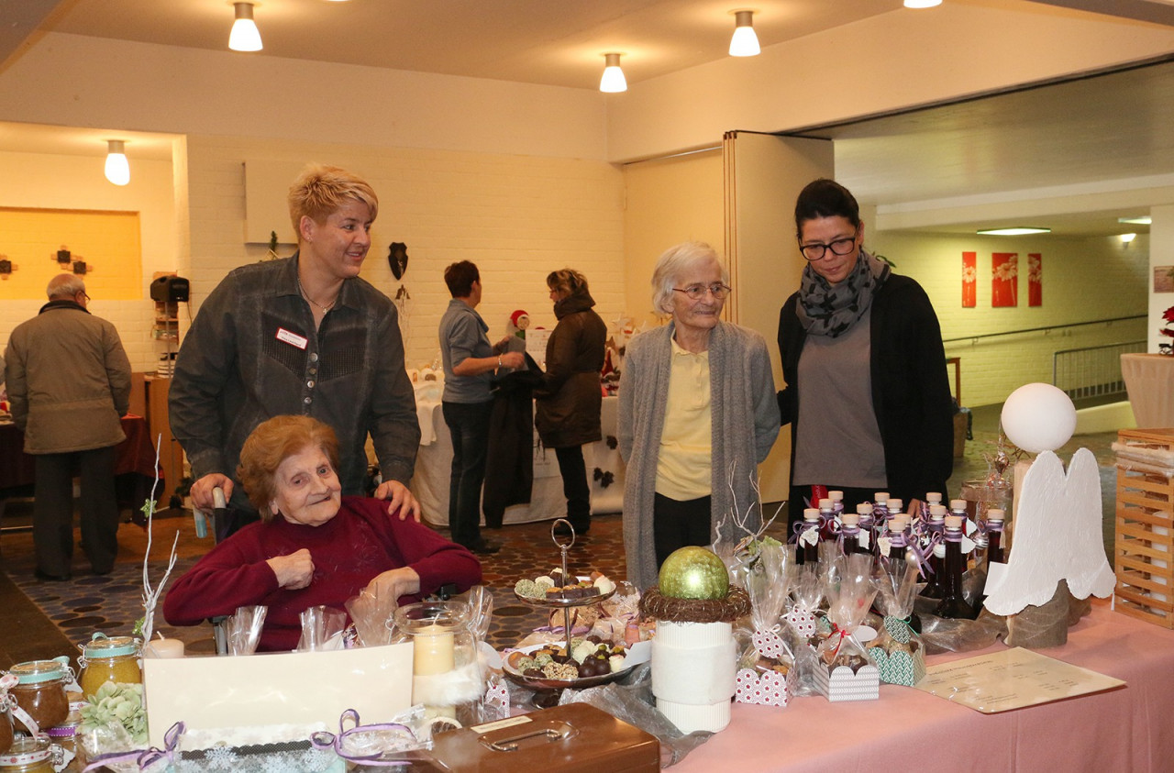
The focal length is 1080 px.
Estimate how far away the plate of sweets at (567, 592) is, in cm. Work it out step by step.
Opposite edges: (515, 592), (615, 586)
Physical size ~ 18.5 cm
Apparent size = sqrt((615 - 515)**2 + (592 - 586)**2) = 100 px
Distance from the camera = focal length * physical size / apparent size = 1080 * 18.5 / 100 = 199.8 cm
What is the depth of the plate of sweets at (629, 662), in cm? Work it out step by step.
Opposite edges: (502, 667), (650, 661)
Physical size ~ 25.3 cm
Apparent size = sqrt((650 - 502)**2 + (667 - 661)**2) = 148 px
Distance from the camera = focal length * physical size / apparent size = 1080 * 25.3 / 148 = 184.6 cm
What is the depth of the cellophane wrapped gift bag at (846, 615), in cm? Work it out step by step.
Opposite edges: (844, 555), (847, 701)
Physical size ~ 25.8 cm
Apparent size = sqrt((847 - 844)**2 + (701 - 555)**2) = 146 px
Distance from the camera = focal length * physical size / apparent size = 1080 * 25.8 / 146 = 190.8 cm
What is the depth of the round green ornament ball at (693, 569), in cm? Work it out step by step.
Opposite edges: (658, 573), (728, 573)
Physical size ~ 11.1 cm
Apparent size = 728 - 658 = 70 px
Distance from the camera = focal length * physical size / apparent size = 1080 * 11.1 / 70 = 171.3 cm
